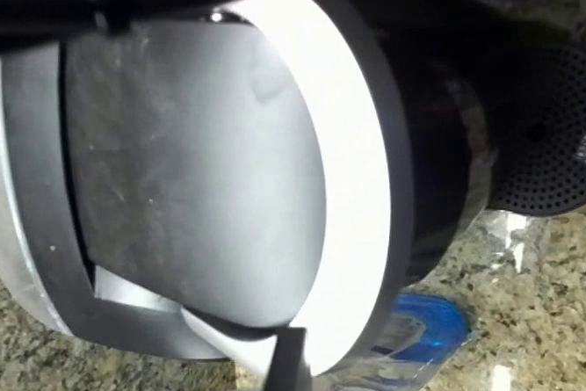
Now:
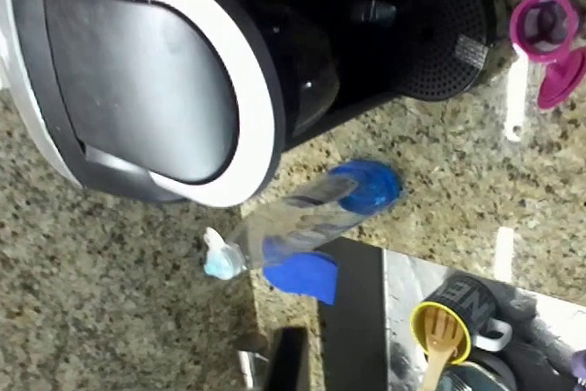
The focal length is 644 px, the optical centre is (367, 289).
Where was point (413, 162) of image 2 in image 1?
[490, 297]
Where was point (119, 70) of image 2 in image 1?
[197, 146]
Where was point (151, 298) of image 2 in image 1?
out of view
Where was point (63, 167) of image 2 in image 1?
[46, 303]
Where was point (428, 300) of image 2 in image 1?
out of view
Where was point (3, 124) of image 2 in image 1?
out of view
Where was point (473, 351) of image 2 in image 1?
out of view
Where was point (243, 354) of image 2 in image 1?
out of view
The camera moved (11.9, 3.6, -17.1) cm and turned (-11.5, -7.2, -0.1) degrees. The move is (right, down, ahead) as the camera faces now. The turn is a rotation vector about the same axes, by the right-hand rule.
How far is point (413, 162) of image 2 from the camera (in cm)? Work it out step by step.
Match in image 1: (490, 297)
Lens distortion: small
Corrected for the turn = (490, 297) rotated by (11.5, 7.2, 0.1) degrees = (580, 164)
Disparity in x = 580 - 413 = 167 px
Pixels from centre = 580 - 367 = 213 px
Depth = (focal length × move right - pixels from centre × move ahead) / disparity = (644 × 11.9 - 213 × (-17.1)) / 167 = (7663.6 - (-3642.3)) / 167 = 11305.9 / 167 = 67.7 cm
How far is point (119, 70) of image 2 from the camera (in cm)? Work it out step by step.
Match in image 1: (197, 146)
Lens distortion: small
Corrected for the turn = (197, 146) rotated by (11.5, 7.2, 0.1) degrees = (273, 7)
Disparity in x = 273 - 119 = 154 px
Pixels from centre = 273 - 367 = -94 px
Depth = (focal length × move right - pixels from centre × move ahead) / disparity = (644 × 11.9 - (-94) × (-17.1)) / 154 = (7663.6 - 1607.4) / 154 = 6056.2 / 154 = 39.3 cm
